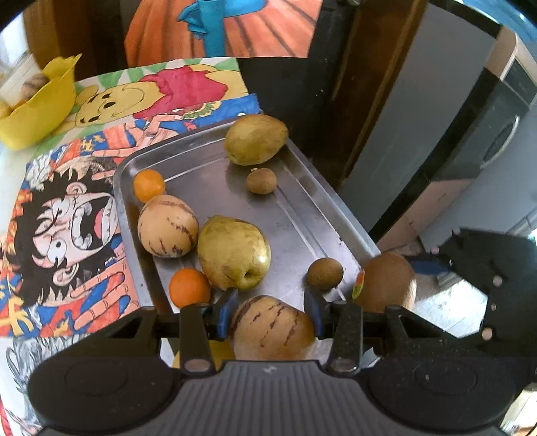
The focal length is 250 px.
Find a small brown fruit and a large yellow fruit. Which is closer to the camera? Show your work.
Small brown fruit: at (261, 180), depth ≈ 23.4 cm
Large yellow fruit: at (234, 250), depth ≈ 16.1 cm
Depths: 16.1 < 23.4
Closer to the camera: large yellow fruit
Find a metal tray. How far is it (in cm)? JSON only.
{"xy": [306, 223], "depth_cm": 23.7}
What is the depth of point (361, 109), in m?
0.729
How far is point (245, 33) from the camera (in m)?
0.575
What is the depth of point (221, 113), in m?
0.296
